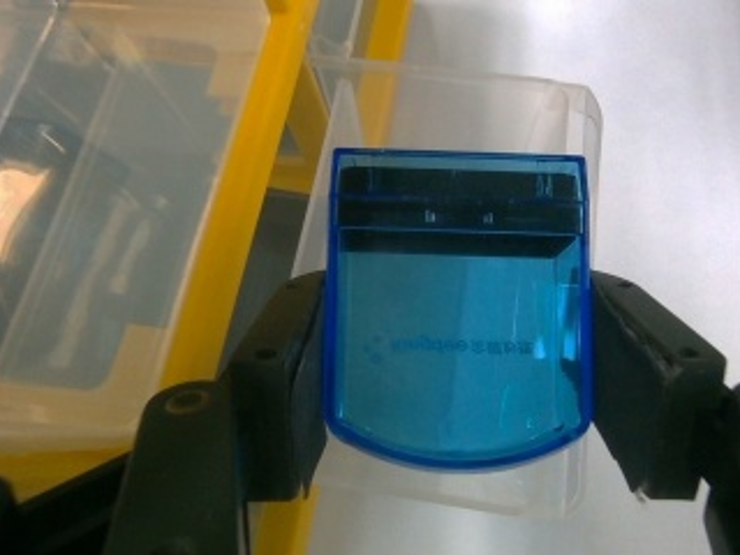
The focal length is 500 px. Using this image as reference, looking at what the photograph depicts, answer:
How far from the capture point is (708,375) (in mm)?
64

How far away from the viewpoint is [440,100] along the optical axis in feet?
0.51

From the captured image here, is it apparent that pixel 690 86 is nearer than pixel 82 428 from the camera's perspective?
No

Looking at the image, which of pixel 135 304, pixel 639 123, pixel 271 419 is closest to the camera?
pixel 271 419

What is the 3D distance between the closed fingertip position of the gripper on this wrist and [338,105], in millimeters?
79

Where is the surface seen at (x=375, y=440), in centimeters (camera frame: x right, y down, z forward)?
(0.1, 2.6, 7.9)

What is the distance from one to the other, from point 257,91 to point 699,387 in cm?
11.9

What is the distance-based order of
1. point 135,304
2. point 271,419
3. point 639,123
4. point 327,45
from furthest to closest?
point 639,123, point 327,45, point 135,304, point 271,419

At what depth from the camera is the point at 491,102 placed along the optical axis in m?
0.15

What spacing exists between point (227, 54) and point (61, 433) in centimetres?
9.8

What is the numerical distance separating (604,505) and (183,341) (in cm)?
18.0

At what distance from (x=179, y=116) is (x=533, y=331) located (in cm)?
10.4

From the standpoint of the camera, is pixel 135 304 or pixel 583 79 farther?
pixel 583 79

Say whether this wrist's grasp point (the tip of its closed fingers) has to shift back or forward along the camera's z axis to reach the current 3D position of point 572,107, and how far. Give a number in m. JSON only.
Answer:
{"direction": "forward", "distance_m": 0.028}

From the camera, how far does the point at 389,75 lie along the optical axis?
15.6 centimetres

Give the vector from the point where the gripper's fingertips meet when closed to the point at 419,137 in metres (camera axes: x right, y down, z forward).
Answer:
(-0.002, -0.052, 0.047)

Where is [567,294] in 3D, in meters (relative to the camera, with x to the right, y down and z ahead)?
(0.032, 0.003, 0.080)

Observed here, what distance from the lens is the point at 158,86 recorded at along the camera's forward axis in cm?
13.5

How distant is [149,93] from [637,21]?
26.1 cm

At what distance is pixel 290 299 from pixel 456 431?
1.41 inches

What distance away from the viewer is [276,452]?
7.2 centimetres

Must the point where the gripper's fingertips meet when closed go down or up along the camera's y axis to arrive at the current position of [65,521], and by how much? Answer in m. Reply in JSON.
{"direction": "down", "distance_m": 0.022}

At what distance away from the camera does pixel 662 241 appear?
0.23 meters

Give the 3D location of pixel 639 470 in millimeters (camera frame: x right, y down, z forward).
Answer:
(41, 29, 73)

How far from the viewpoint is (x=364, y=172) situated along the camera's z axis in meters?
0.08

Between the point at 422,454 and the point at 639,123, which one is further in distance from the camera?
the point at 639,123

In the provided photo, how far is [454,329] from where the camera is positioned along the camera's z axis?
0.270 feet
